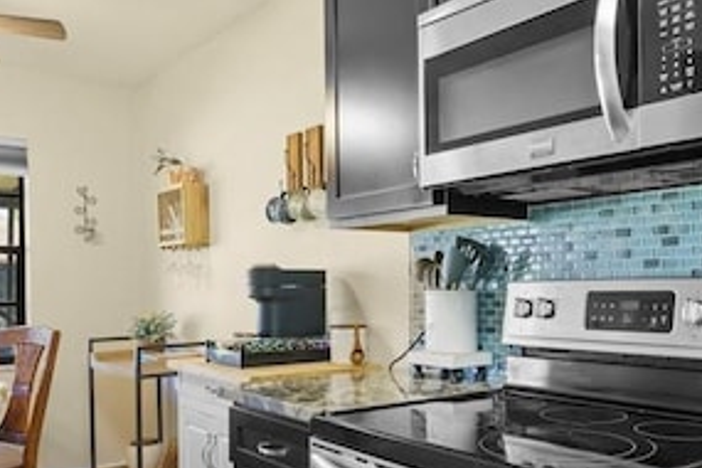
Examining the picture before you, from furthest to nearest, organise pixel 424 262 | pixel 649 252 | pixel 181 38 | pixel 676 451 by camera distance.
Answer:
1. pixel 181 38
2. pixel 424 262
3. pixel 649 252
4. pixel 676 451

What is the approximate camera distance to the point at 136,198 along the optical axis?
472 centimetres

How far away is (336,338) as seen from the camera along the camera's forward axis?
8.58 ft

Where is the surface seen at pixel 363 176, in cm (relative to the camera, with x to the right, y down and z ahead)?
(4, -16, 202)

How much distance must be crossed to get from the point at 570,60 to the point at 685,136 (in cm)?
31

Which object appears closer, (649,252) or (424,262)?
(649,252)

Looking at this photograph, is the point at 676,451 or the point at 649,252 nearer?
the point at 676,451

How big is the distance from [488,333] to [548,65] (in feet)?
2.89

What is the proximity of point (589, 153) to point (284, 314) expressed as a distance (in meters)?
1.69

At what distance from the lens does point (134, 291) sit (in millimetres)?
4693

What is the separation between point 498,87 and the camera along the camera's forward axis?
4.88 feet

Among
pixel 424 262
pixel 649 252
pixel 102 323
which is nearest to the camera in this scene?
pixel 649 252

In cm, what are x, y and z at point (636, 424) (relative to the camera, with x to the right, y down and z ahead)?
(55, 37, 132)

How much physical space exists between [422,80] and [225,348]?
53.2 inches

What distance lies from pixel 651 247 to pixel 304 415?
2.82ft

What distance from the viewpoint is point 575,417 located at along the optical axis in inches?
55.8

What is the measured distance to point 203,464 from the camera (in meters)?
2.54

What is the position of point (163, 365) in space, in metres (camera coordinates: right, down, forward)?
(-0.84, 0.61, 3.48)

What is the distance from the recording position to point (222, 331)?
3.73m

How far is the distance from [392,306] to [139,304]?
2.60m

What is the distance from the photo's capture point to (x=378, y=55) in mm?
1946

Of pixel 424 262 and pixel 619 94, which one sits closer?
pixel 619 94

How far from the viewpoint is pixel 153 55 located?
13.5 ft
